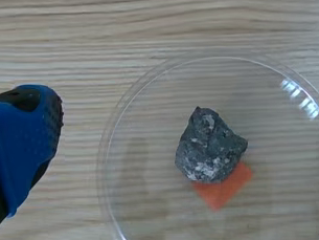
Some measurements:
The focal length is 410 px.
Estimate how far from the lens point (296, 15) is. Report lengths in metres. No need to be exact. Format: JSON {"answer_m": 0.17}
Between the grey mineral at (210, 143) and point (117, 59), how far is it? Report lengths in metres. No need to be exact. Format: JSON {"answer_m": 0.06}
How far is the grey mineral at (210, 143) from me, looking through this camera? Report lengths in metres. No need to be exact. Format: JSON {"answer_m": 0.16}
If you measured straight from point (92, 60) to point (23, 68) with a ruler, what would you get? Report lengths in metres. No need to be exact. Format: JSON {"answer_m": 0.03}
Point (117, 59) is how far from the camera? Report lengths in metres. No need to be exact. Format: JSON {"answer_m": 0.18}
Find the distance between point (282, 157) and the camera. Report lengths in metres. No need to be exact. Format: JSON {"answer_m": 0.16}
